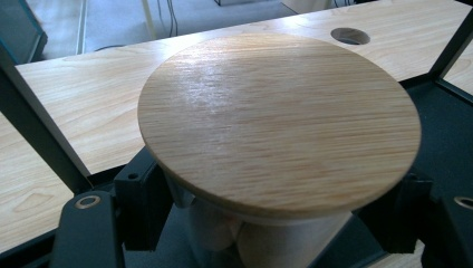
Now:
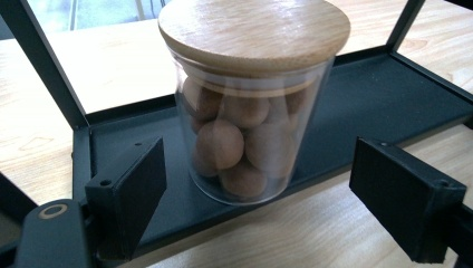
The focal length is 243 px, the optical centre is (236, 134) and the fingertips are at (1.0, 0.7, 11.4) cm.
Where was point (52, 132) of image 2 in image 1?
[53, 187]
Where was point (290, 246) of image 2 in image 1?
out of view
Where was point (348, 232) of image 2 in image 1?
out of view
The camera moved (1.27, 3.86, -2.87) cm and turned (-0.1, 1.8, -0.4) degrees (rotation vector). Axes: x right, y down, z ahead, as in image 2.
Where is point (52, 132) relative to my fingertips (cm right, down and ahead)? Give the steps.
In image 1: (53, 187)
Lens distortion: small
With the camera's turn undone = (53, 187) rotated by (0.1, -1.8, 0.4) degrees = (40, 187)
Disparity in y = 187 - 132 = 55 px
Pixels from centre = 187 - 134 = 53 px
Depth = (focal length * move down - pixels from centre * move ahead) / disparity = (243 * 3.86 - 53 * (-2.87)) / 55 = (937.98 - (-152.11)) / 55 = 1090.09 / 55 = 19.8 cm
Right of the camera = (x - centre x) * depth / focal length = (52 - 236) * 19.8 / 243 = -15.0 cm
Down from the camera = (y - centre y) * depth / focal length = (132 - 134) * 19.8 / 243 = -0.2 cm
From the fingertips = (right, down, depth) - fingertips = (-15.0, -0.2, 19.8) - (1.0, 0.7, 11.4) = (-16.0, -0.9, 8.4) cm
Is that point where the fingertips would close? no
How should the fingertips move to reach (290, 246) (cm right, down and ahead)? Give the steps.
In image 1: out of view, so can't triangulate
Depth: about 14.3 cm
Right of the camera = (x - centre x) * depth / focal length = (290 - 236) * 14.3 / 243 = 3.2 cm
Down from the camera = (y - centre y) * depth / focal length = (246 - 134) * 14.3 / 243 = 6.6 cm
From the fingertips = (right, down, depth) - fingertips = (3.2, 6.6, 14.3) - (1.0, 0.7, 11.4) = (2.2, 5.9, 2.9) cm
Is that point where the fingertips would close? no
